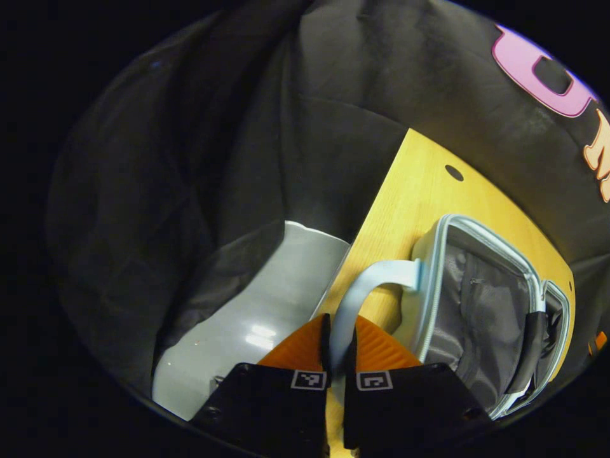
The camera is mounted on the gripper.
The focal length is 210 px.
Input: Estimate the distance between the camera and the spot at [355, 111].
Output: 17.7 inches
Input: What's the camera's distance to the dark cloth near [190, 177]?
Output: 15.8 inches
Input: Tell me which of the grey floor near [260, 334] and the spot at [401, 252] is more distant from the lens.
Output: The grey floor near [260, 334]
